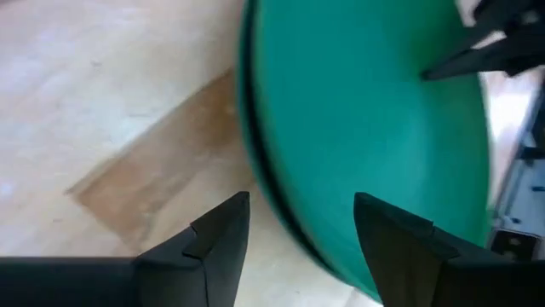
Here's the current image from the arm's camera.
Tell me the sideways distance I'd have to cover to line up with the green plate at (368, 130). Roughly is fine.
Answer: 6 centimetres to the right, approximately.
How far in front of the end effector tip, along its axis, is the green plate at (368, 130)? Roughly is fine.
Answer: Roughly 10 centimetres ahead of the tips.
